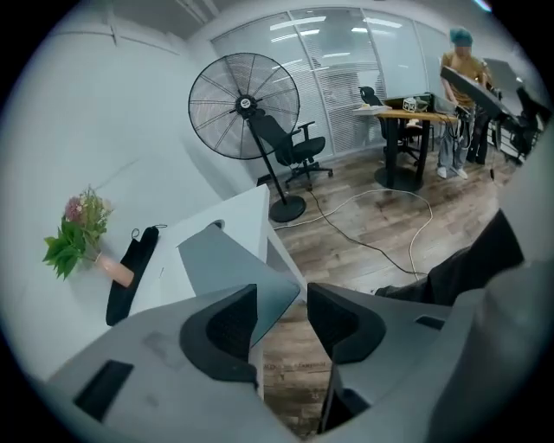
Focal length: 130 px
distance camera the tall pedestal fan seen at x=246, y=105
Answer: Roughly 67.8cm from the viewpoint.
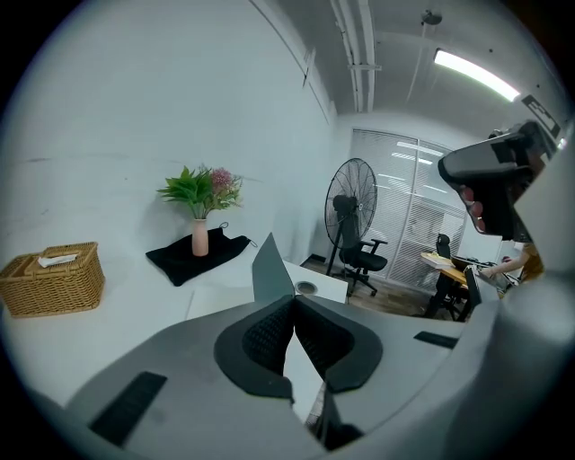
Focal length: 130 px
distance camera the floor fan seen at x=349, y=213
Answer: Roughly 109.2cm from the viewpoint.
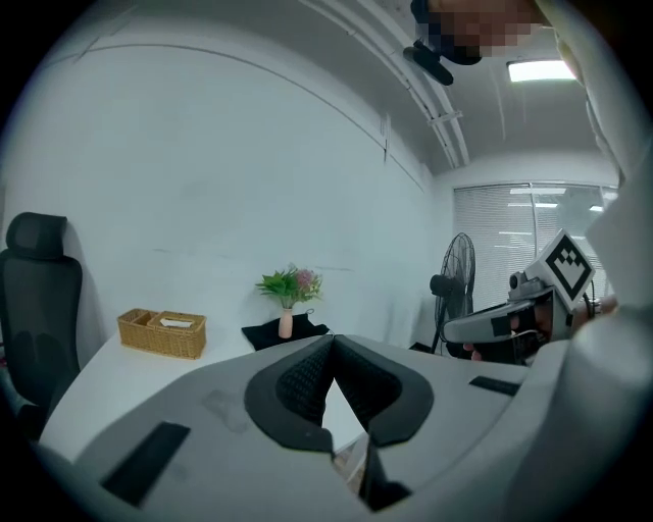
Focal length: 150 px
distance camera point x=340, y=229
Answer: Roughly 90.2cm from the viewpoint.
